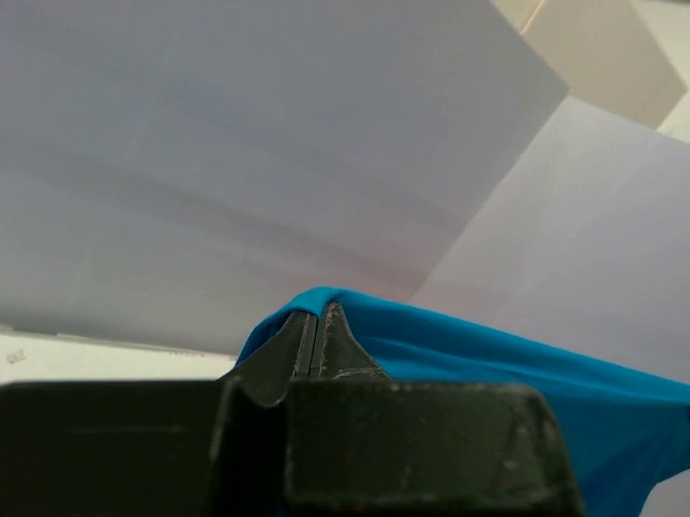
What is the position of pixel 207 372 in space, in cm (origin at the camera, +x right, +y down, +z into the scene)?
(-29.9, 25.3, 97.6)

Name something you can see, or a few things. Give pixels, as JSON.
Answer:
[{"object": "blue fabric", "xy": [518, 377]}]

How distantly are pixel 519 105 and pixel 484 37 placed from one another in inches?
8.03

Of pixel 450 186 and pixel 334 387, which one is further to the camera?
pixel 450 186

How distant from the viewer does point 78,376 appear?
2.588ft

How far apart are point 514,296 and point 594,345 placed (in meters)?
0.201

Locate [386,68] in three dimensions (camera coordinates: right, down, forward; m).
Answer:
(0.094, -0.368, 0.798)

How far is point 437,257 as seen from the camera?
3.855 feet

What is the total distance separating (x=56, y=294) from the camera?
31.72 inches

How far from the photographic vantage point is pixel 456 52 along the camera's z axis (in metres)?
0.835

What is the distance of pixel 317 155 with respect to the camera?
2.788ft

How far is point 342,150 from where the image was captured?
864mm

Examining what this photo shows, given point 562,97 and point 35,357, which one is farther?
point 562,97

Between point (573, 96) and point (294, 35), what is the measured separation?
707 mm

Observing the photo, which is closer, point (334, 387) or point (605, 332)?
point (334, 387)

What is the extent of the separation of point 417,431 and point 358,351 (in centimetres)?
6.6

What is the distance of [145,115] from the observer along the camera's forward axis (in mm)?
686

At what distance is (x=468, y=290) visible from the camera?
110.0 centimetres
